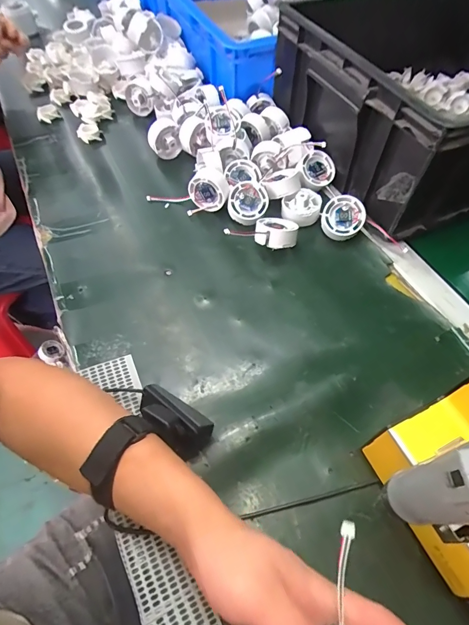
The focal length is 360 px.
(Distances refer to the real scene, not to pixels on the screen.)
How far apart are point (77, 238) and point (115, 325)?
0.534 feet

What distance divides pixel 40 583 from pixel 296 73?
0.750 m

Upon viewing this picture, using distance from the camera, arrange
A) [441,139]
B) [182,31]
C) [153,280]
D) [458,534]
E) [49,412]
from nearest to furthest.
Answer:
[458,534] < [49,412] < [441,139] < [153,280] < [182,31]

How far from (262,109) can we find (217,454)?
54.4 cm

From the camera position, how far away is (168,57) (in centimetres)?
67.0

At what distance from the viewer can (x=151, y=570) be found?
0.290 m

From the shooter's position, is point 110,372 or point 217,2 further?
point 217,2

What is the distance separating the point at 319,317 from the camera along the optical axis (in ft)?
1.405

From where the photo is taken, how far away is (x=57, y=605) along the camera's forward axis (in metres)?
0.407

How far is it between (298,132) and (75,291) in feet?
1.321

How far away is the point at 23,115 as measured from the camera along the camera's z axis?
2.183 ft

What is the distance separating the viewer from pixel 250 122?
57.5cm

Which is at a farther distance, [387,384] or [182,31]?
[182,31]

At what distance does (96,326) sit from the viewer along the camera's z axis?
0.415 meters

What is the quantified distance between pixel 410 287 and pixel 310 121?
296mm

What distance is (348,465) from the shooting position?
33.7 cm

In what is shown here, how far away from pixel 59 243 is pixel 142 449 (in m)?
0.340

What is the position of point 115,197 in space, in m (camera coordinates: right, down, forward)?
(-0.180, -0.174, 0.546)

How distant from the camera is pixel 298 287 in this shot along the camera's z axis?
455mm

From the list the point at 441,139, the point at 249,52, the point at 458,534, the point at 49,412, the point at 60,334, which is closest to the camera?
the point at 458,534

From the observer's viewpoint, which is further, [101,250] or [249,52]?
[249,52]

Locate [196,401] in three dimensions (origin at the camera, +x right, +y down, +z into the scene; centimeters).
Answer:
(-3.9, 9.2, 37.3)

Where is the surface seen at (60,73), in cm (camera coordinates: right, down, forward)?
(-34.3, -47.0, 71.0)
